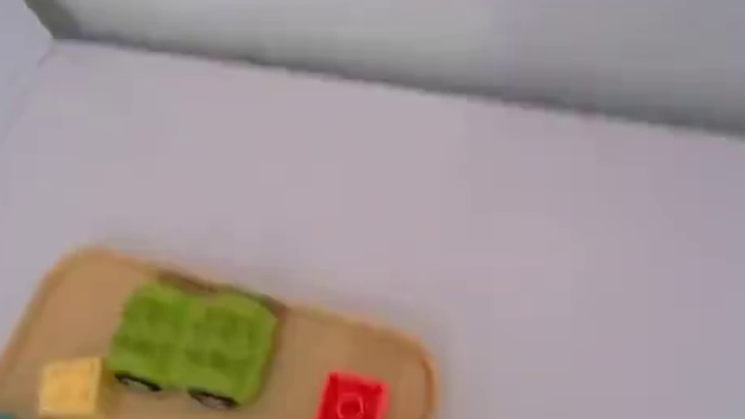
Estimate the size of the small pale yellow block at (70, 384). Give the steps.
True size ≈ 3.5 cm
Edges: (70, 359), (70, 418)
Size in pixels = 418 − 359 = 59 px
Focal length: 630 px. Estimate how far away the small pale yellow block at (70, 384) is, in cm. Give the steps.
Depth = focal length × true size / size in pixels = 630 × 3.5 / 59 = 37.4 cm
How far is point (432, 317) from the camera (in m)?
0.359
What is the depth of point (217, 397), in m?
0.351
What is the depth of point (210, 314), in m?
0.364
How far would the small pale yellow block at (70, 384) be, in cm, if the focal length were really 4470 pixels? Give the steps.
Depth = focal length × true size / size in pixels = 4470 × 3.5 / 59 = 265.2 cm
